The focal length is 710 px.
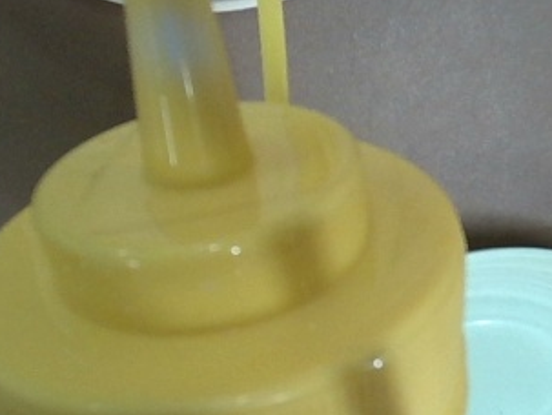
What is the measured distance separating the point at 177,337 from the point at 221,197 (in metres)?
0.016

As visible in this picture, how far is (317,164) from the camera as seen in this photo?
3.41 inches

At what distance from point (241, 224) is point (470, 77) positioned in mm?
217

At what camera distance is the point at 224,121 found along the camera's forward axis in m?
0.086

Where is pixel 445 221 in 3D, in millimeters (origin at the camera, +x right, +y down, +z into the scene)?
(64, 5, 264)

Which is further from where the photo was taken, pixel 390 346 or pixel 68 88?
pixel 68 88

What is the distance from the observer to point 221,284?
0.230 ft

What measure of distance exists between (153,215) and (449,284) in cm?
19.3

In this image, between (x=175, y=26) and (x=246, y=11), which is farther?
(x=246, y=11)

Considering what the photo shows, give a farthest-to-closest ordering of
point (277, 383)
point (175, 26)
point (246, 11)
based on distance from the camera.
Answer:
1. point (246, 11)
2. point (175, 26)
3. point (277, 383)

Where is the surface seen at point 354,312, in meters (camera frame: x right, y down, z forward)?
(0.008, 0.011, 0.073)

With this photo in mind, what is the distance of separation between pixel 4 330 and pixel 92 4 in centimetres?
20.7

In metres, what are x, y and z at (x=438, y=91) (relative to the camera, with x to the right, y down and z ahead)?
(0.062, -0.044, 0.270)

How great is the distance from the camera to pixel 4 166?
10.80 inches

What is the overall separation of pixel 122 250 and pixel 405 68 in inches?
8.44

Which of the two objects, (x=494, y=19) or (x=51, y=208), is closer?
(x=51, y=208)

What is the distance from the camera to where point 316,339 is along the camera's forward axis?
6.9cm

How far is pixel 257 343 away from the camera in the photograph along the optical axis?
0.226 ft

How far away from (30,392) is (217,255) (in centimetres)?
2.2

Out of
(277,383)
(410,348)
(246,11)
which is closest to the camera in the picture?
(277,383)

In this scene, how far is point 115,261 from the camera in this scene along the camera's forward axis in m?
0.070

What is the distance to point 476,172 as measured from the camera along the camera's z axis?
10.89 inches

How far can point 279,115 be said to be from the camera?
0.331ft
